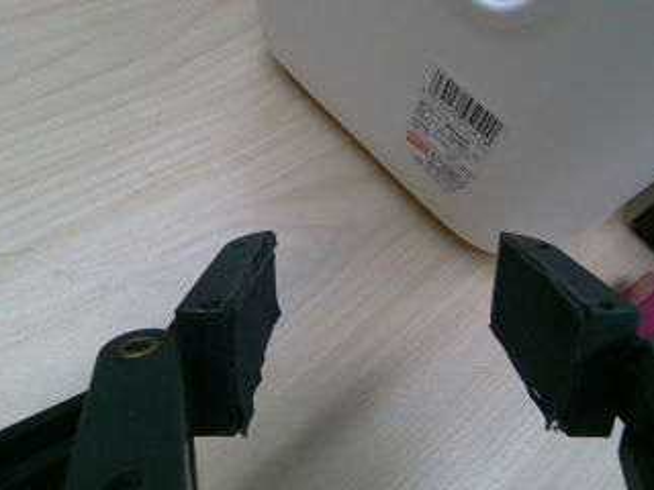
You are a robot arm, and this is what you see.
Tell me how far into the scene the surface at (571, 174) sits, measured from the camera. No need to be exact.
Looks like 0.11 m.
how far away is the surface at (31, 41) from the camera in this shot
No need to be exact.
0.20 m or so.
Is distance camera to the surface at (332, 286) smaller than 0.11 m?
no
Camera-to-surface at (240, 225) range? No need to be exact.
0.16 m, roughly.
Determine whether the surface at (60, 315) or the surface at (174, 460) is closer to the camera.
Should be the surface at (174, 460).
